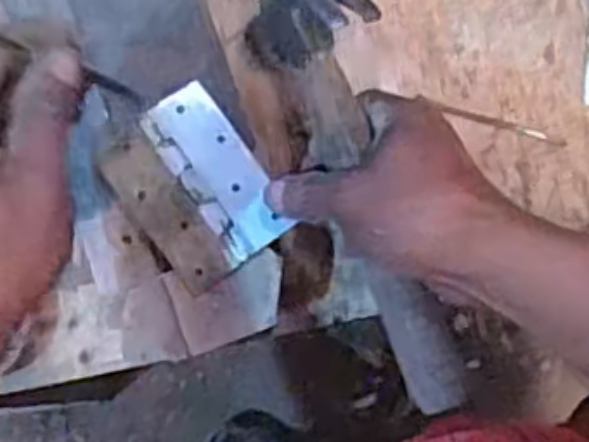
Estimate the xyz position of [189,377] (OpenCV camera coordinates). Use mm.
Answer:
(-122, 183, 1187)

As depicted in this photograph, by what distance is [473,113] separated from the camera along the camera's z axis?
2.007 feet

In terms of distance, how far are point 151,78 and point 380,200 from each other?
0.159m

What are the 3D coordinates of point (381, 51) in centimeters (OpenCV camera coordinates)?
(5.6, -10.8, 61.6)

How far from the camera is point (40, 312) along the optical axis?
60.7 cm

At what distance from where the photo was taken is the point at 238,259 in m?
0.541

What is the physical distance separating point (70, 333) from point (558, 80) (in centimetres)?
34.0

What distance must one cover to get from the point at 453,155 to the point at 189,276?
167 millimetres

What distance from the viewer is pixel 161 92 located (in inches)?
21.65

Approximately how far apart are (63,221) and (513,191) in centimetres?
30.0

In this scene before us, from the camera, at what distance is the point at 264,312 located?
54.6cm

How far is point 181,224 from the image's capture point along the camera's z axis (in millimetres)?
547

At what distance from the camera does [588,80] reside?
611 millimetres

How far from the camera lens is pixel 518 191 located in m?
0.605

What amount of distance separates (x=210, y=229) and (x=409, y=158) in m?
0.123

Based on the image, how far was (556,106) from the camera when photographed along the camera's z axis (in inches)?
23.99

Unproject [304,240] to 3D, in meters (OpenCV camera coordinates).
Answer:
(0.006, 0.011, 0.599)
